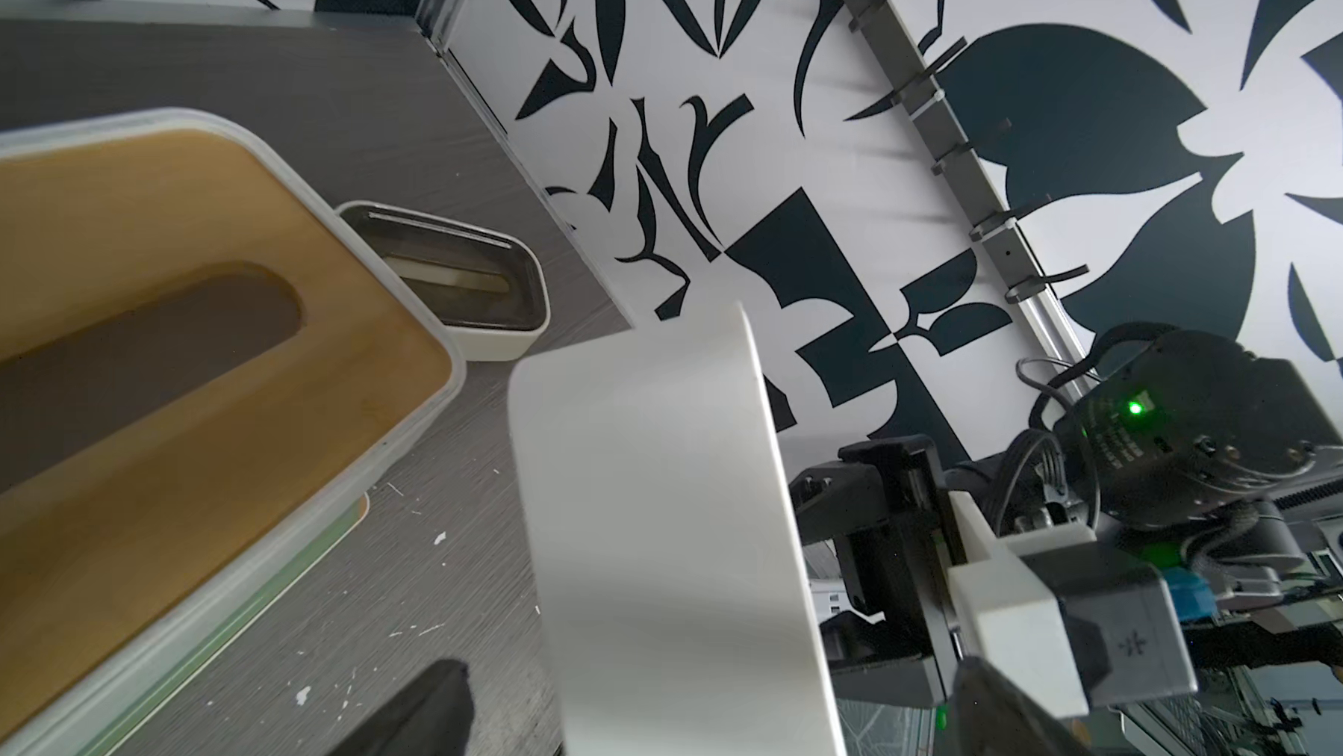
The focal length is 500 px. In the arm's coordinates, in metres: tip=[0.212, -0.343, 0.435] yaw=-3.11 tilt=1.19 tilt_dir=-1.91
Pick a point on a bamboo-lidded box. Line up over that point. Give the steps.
Bamboo-lidded box: pixel (200, 441)
Going straight down, the gripper lands at: (650, 697)
Gap right in the image: about -0.095 m
Gap up in the image: about 0.062 m
Image right, in the arm's axes = (cos(yaw), sin(yaw)) = (cos(-3.11), sin(-3.11)) = (-1.000, -0.032)
Image up, in the arm's axes = (-sin(yaw), cos(yaw)) = (0.032, -1.000)
Move = gap right * image right + gap up * image up = -0.095 * (-1.000, -0.032) + 0.062 * (0.032, -1.000) = (0.097, -0.059) m
New position = tip + move = (0.212, -0.343) + (0.097, -0.059) = (0.309, -0.402) m
Length of the move = sqrt(0.097^2 + (-0.059)^2) = 0.114 m
Lined up before the move (within 0.02 m)? 0.114 >= 0.02, so no
